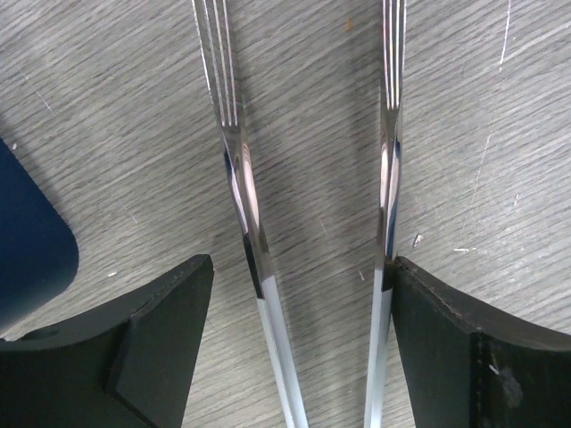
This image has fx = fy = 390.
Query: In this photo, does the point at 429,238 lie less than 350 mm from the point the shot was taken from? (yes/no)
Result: yes
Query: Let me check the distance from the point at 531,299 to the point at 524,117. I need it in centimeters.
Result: about 6.9 cm
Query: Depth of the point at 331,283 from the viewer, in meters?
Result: about 0.154 m
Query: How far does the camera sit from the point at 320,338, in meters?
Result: about 0.159 m
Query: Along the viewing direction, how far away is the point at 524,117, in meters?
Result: about 0.133 m
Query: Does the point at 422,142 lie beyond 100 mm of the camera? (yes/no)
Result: yes
